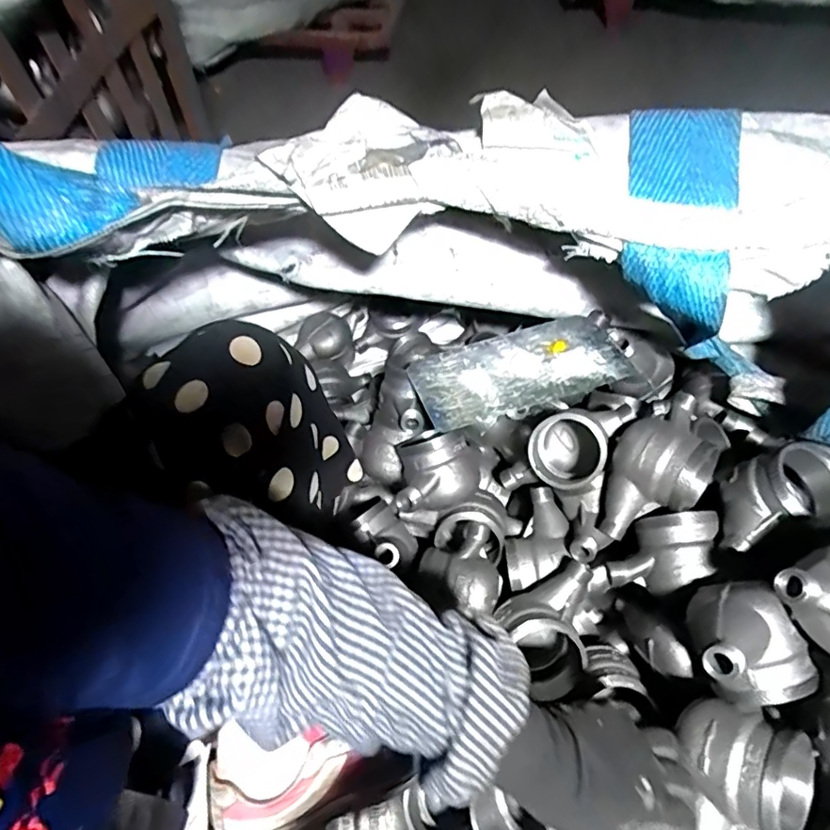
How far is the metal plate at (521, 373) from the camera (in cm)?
63.5
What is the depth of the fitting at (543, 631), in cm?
55.0
